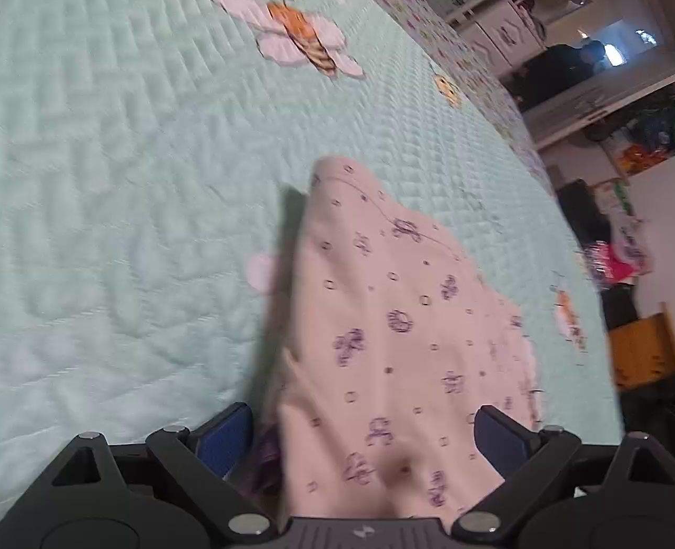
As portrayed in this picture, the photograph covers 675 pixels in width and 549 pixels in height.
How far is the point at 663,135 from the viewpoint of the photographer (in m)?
1.79

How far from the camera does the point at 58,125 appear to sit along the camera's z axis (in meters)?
0.13

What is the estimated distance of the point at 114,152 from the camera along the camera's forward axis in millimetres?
144

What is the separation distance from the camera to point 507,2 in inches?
63.90

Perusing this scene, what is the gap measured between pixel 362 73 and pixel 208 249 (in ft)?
0.99

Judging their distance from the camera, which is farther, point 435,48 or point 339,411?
point 435,48

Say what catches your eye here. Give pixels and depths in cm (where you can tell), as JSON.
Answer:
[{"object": "mint-green quilted bedspread", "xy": [80, 195], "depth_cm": 12.6}, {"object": "pale pink garment", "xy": [396, 337]}]

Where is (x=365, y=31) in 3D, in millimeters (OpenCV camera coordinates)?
(32, -331, 458)

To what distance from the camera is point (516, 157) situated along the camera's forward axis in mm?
806

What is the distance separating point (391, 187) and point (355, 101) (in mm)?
94

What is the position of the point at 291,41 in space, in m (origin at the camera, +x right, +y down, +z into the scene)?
(-0.043, -0.203, 0.296)

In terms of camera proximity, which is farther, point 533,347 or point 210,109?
point 533,347

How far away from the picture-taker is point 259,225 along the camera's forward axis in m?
0.19

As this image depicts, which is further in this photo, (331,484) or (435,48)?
(435,48)

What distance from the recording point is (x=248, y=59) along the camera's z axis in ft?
0.79

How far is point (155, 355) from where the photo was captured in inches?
4.92

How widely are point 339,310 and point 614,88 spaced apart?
282.5 centimetres

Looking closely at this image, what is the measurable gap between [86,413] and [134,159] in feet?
0.35
